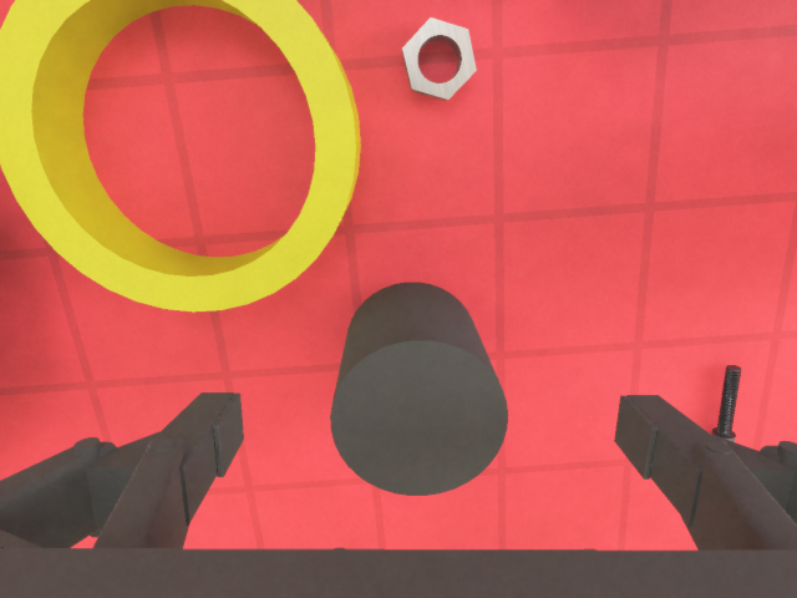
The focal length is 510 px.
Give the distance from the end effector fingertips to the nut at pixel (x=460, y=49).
10.3 cm.

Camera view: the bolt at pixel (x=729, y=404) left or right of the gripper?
Right.

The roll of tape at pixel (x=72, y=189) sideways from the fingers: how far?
10.4 cm to the left.

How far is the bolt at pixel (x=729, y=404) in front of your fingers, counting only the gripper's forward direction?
4.9 cm.

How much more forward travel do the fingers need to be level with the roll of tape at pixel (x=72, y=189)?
3.4 cm.

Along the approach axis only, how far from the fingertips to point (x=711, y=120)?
5.0 cm.

